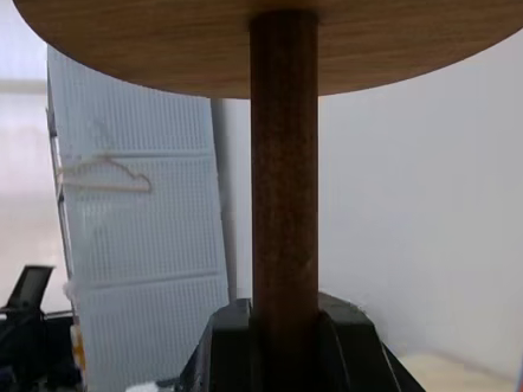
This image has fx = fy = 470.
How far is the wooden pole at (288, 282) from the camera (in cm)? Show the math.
True size ~ 1.1 cm
Edges: (253, 282), (317, 282)
Apparent size = 317 - 253 = 64 px
Distance = focal length * true size / apparent size = 470 * 1.1 / 64 = 8.1 cm
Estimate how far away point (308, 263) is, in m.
0.082
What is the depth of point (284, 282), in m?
0.081
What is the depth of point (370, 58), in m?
0.103
